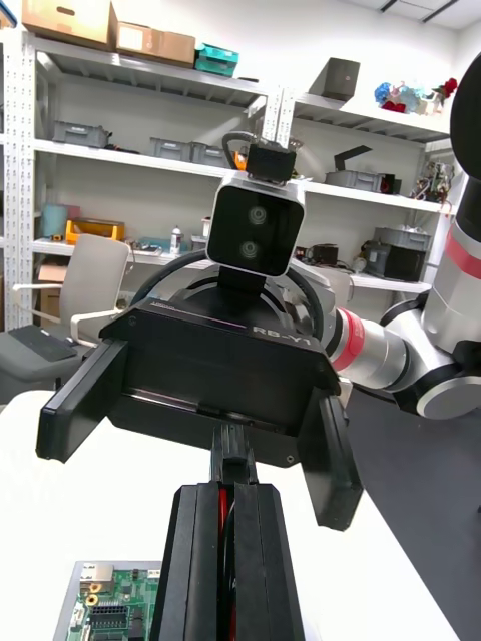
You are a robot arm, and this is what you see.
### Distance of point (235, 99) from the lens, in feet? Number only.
8.0

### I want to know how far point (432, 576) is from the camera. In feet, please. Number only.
4.7

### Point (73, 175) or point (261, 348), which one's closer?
point (261, 348)

